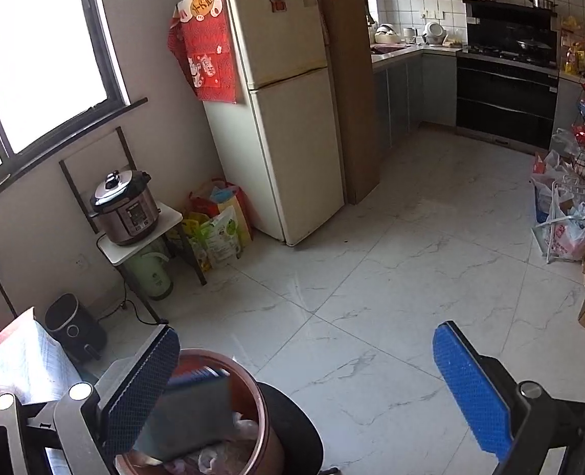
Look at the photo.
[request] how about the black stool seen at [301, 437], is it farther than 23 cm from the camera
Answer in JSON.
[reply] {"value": true}
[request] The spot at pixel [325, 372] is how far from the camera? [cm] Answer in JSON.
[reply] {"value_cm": 112.2}
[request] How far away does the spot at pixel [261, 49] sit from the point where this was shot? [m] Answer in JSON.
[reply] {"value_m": 1.101}
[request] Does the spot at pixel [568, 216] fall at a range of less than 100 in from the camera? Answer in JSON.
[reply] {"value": true}
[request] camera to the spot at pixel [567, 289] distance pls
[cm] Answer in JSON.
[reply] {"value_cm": 108.2}
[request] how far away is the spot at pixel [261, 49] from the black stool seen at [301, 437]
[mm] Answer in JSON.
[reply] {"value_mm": 1296}
